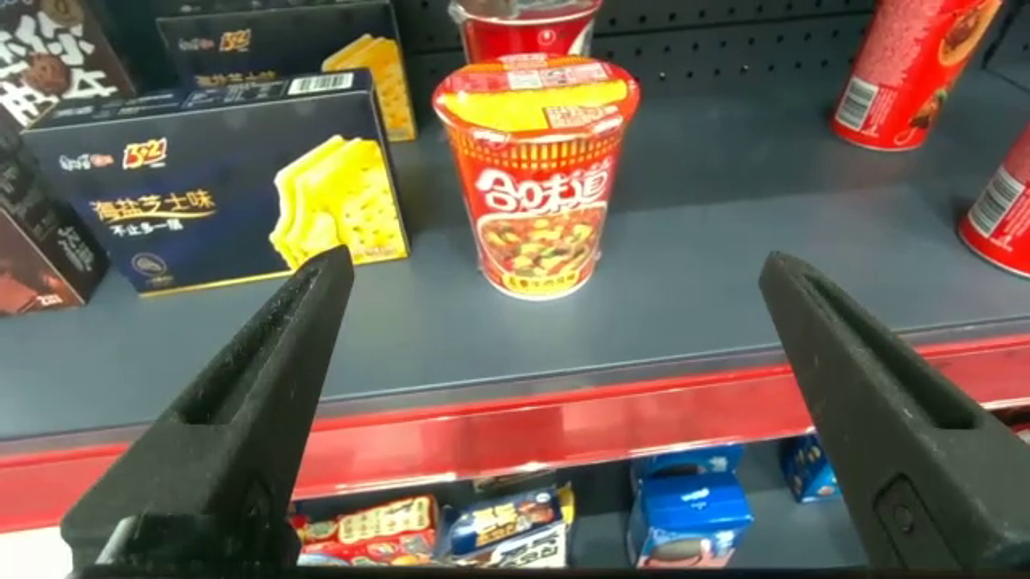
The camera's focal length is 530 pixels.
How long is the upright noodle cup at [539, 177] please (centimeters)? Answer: 12.2 centimeters
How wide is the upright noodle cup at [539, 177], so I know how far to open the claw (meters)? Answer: 0.075 meters
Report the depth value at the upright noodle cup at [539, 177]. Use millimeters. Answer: 229 millimeters
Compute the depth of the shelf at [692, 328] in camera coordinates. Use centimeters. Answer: 27.9 centimeters
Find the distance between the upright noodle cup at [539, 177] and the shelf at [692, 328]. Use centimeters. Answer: 11.9 centimeters
